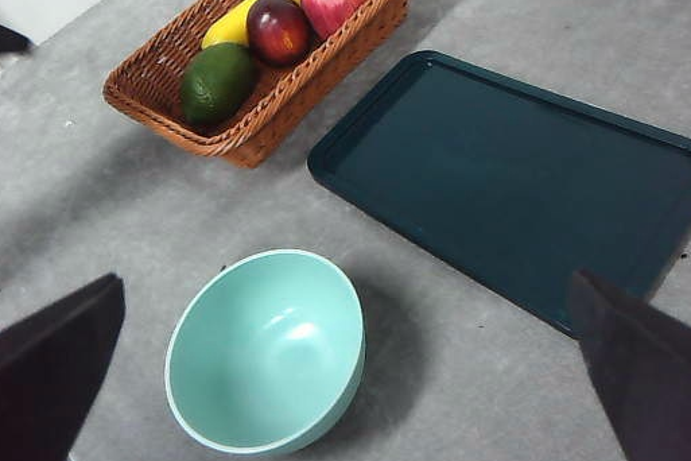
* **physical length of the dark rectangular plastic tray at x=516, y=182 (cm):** 27.0
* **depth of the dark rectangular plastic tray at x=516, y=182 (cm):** 43.3
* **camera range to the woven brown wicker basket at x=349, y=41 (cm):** 51.2
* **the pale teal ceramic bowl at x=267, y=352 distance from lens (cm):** 39.7
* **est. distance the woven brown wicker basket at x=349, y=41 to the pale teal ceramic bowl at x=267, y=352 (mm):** 257
